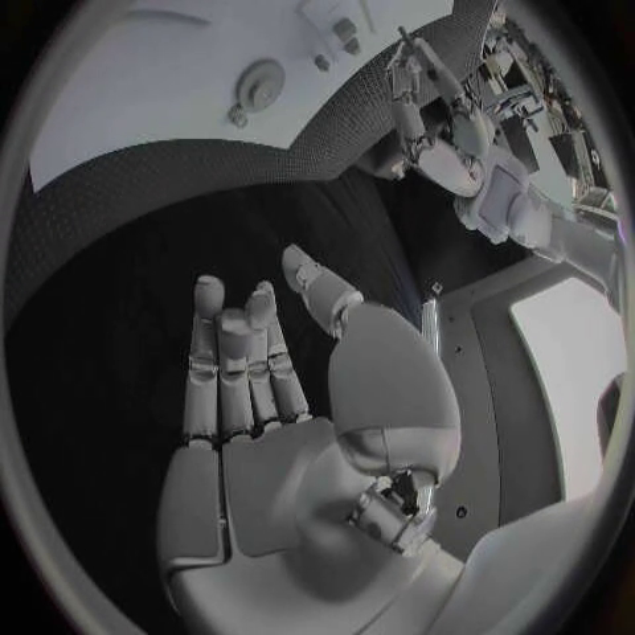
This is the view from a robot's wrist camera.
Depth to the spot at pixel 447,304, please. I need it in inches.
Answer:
96.6
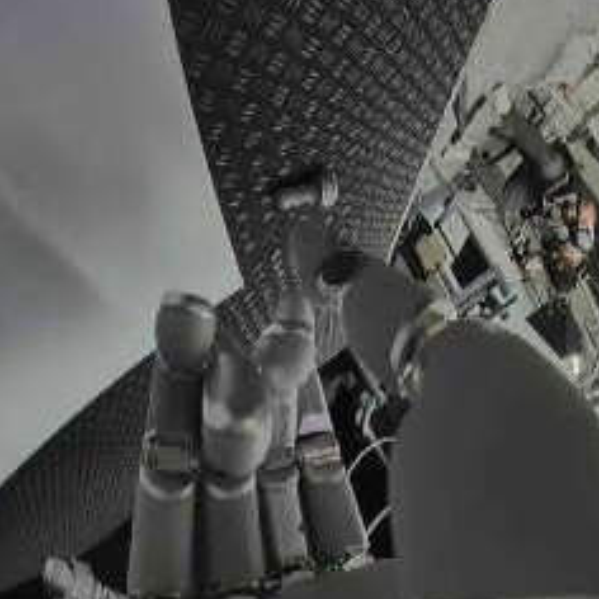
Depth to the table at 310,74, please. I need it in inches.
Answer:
4.5
